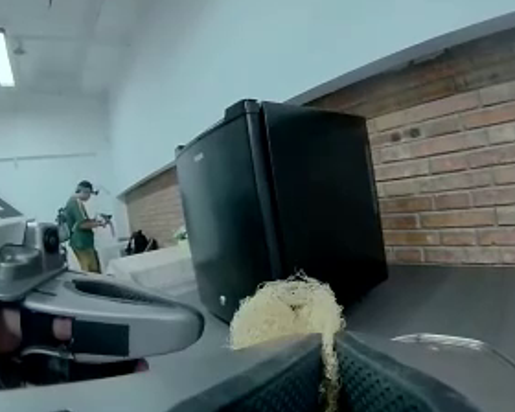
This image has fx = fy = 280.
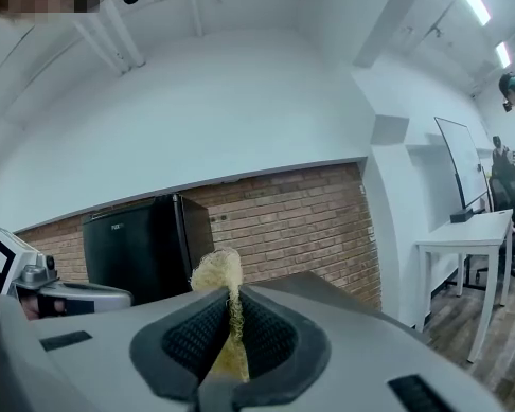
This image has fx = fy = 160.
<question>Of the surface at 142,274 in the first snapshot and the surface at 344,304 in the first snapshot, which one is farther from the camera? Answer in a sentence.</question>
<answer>The more distant is the surface at 142,274 in the first snapshot.</answer>
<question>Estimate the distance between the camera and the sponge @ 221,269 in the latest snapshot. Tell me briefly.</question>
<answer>Around 112 mm.</answer>
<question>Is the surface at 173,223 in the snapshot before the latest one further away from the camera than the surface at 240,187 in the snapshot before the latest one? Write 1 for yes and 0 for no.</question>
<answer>1</answer>
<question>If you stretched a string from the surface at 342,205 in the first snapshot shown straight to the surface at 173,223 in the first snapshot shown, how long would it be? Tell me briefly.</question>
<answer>roughly 2151 mm</answer>
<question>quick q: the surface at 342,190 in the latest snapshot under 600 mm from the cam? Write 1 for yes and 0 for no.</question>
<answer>0</answer>
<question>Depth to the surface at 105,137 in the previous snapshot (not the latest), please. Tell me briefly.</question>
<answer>Close to 3947 mm.</answer>
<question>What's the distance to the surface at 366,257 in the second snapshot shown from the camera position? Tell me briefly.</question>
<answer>Approximately 1057 mm.</answer>
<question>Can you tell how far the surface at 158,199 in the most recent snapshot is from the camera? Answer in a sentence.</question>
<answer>I'd estimate 405 mm.</answer>
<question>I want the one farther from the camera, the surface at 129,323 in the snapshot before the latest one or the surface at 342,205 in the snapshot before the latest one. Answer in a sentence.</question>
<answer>I think the surface at 342,205 in the snapshot before the latest one.</answer>
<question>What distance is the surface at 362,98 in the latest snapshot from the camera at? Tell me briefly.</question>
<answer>Estimated at 899 mm.</answer>
